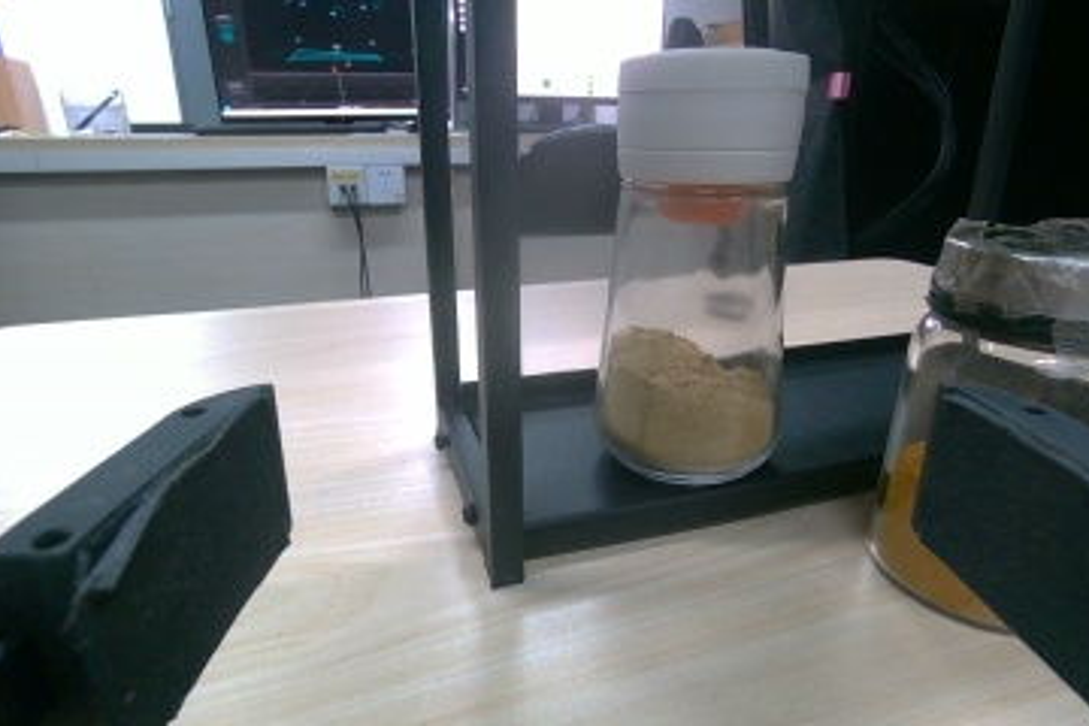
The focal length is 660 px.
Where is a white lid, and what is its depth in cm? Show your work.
Position in the image: (712, 98)
Edge pixels: (618, 116), (803, 116)
Size in pixels = 803 - 618 = 185 px
Real size ~ 5.4 cm
Depth = focal length * real size / size in pixels = 660 * 5.4 / 185 = 19.3 cm
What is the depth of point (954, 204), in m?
1.426
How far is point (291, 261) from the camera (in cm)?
147.6
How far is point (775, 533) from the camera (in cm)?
21.9
